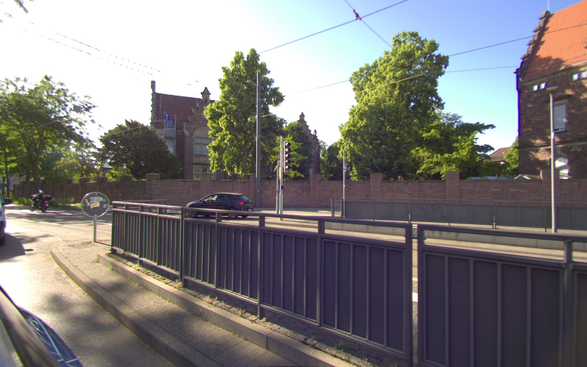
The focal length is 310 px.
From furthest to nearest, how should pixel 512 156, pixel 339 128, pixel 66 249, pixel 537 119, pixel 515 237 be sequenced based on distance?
pixel 512 156, pixel 339 128, pixel 537 119, pixel 515 237, pixel 66 249

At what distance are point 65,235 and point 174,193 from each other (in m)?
14.1

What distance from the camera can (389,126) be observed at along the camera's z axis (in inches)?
961

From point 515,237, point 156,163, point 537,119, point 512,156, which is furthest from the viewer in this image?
point 512,156

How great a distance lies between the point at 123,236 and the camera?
404 inches

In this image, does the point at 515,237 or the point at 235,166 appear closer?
the point at 515,237

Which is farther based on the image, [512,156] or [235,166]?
[512,156]

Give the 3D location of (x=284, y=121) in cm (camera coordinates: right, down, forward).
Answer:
(-48, -584, 3006)

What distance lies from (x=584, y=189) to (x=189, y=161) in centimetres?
4509

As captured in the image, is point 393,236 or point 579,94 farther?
point 579,94

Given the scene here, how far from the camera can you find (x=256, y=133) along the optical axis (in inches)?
1129

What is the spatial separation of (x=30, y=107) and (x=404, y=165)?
33599 millimetres

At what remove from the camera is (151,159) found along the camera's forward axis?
35.7 meters

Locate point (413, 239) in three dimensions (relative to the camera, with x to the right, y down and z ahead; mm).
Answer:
(4089, 1798, 9984)

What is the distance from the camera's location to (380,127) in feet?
77.6

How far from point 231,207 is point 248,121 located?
64.8 feet

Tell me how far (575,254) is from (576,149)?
26.7 meters

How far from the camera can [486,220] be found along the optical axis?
1104cm

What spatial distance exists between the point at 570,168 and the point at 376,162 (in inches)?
740

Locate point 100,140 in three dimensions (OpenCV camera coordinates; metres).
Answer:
(-21.85, -4.78, 35.44)

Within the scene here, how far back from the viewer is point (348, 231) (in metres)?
11.7

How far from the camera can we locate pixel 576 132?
87.7ft

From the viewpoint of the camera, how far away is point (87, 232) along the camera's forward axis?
11.3 meters
